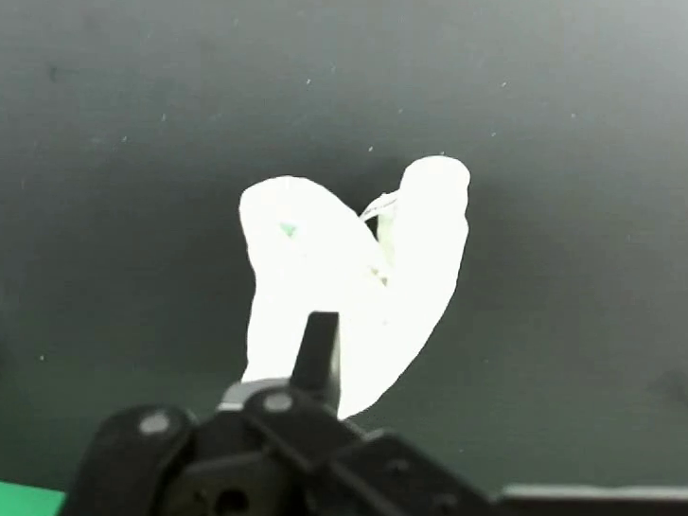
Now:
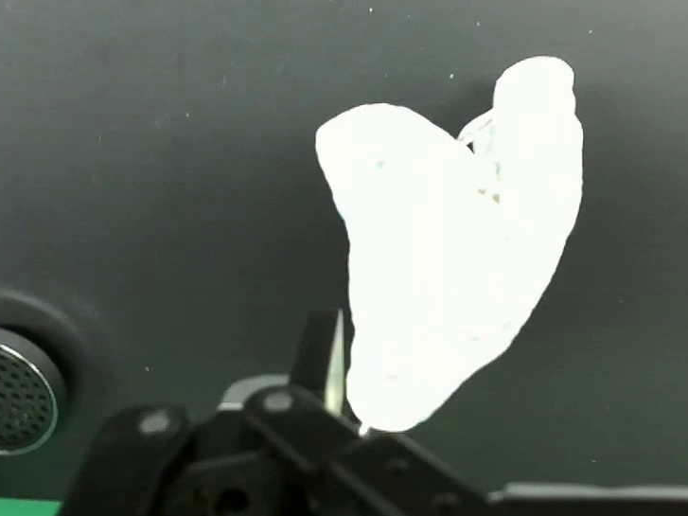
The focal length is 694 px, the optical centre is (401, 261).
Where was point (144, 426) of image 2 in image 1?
on the gripper
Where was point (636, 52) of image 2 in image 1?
[527, 160]
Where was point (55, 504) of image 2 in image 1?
out of view
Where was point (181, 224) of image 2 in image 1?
[99, 233]
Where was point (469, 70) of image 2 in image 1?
[386, 148]
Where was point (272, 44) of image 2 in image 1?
[214, 92]
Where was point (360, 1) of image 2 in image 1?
[299, 72]
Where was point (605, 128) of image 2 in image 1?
[492, 217]
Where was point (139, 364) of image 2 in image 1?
[34, 352]
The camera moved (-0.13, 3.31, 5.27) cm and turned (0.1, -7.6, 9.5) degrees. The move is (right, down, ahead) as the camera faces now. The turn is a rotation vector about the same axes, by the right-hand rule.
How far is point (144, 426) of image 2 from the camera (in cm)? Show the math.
Match in image 1: it moves with the camera, so can't triangulate
Depth ≈ 10.5 cm
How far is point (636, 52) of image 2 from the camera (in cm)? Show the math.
Match in image 1: (527, 160)
Lens distortion: small
With the camera's turn undone = (527, 160) rotated by (-0.1, 7.6, -9.5) degrees = (605, 130)
Parallax in y = 130 - 52 = 78 px
Pixels from centre = 130 - 261 = -131 px
Depth = (focal length * move down - pixels from centre * move ahead) / parallax = (694 * 3.31 - (-131) * 5.27) / 78 = (2297.14 - (-690.37)) / 78 = 2987.51 / 78 = 38.3 cm
